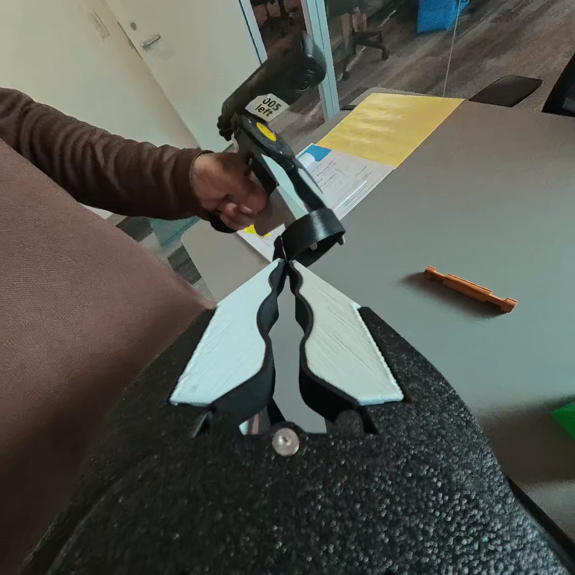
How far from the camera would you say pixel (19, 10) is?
It's 151.5 centimetres away.
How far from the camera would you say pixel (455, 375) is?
It's 32.2 centimetres away.
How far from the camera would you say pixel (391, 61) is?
It's 221.6 centimetres away.
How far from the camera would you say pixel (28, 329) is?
It's 11.2 centimetres away.
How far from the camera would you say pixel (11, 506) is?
It's 13.4 centimetres away.
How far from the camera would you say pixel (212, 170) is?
It's 27.3 centimetres away.
